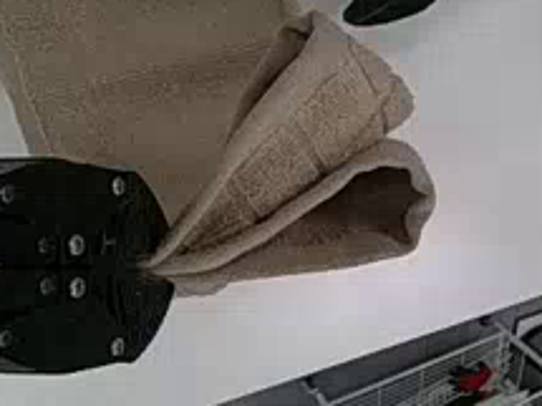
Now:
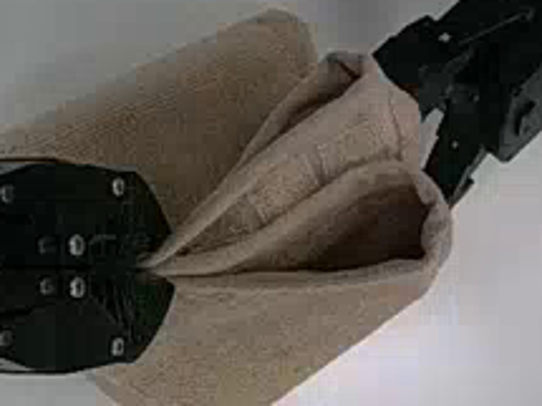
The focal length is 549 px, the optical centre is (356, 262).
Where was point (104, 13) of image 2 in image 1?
out of view
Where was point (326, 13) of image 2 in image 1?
out of view
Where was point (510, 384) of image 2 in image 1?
[465, 208]
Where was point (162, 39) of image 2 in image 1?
out of view
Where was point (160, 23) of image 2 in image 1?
out of view
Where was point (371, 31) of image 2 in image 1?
out of view
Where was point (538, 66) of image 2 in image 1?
out of view
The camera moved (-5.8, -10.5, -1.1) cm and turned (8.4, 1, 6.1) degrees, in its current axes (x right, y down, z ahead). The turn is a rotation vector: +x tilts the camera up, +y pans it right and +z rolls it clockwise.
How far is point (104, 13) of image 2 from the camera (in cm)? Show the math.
In image 1: out of view, so can't triangulate
Depth ≈ 27.0 cm
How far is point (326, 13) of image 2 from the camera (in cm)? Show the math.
In image 1: out of view, so can't triangulate
Depth ≈ 33.1 cm
